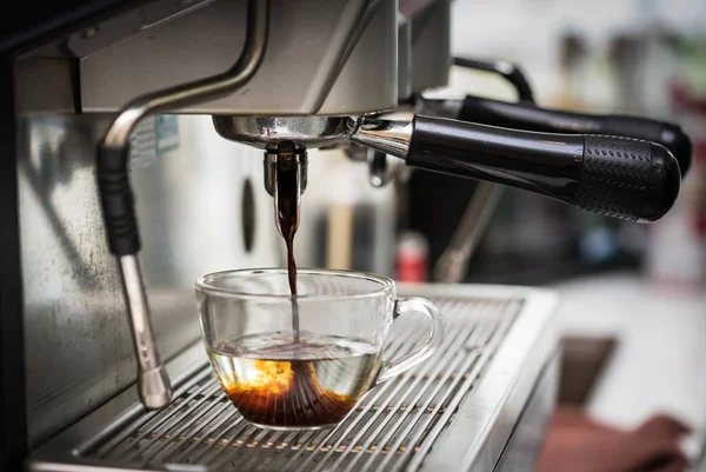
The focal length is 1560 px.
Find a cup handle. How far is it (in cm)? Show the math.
Location: (424, 347)
Endpoints: (378, 384), (431, 303)
Apparent size = √((431 - 378)² + (384 - 303)²) = 97 px
Real size ≈ 4.5 cm
Distance = focal length × real size / apparent size = 1560 × 4.5 / 97 = 72.4 cm
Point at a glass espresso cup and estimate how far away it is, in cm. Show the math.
Location: (304, 344)
Endpoints: (205, 344), (443, 337)
Apparent size = √((443 - 205)² + (344 - 337)²) = 238 px
Real size ≈ 10.7 cm
Distance = focal length × real size / apparent size = 1560 × 10.7 / 238 = 70.1 cm
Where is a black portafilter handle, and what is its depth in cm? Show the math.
Location: (554, 165)
Endpoints: (411, 139), (679, 186)
Apparent size = √((679 - 411)² + (186 - 139)²) = 272 px
Real size ≈ 12.0 cm
Distance = focal length × real size / apparent size = 1560 × 12.0 / 272 = 68.8 cm
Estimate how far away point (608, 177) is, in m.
0.69
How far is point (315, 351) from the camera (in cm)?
69.5
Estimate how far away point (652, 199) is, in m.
0.69
